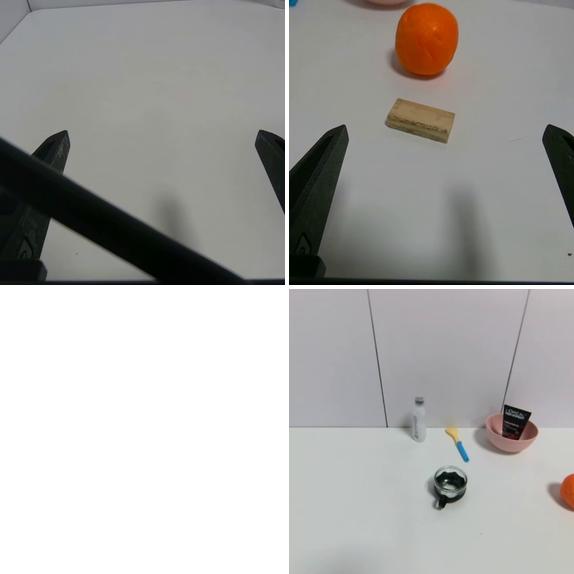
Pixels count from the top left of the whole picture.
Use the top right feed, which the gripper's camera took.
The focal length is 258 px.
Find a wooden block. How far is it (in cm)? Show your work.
Position in the image: (421, 120)
Endpoints: (389, 111), (451, 129)
Size in pixels = sqrt((451 - 389)**2 + (129 - 111)**2) = 65 px
True size ~ 6.3 cm
Depth = focal length * true size / size in pixels = 258 * 6.3 / 65 = 25.0 cm
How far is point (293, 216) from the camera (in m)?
0.071
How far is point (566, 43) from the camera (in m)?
0.430
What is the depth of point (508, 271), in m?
0.179
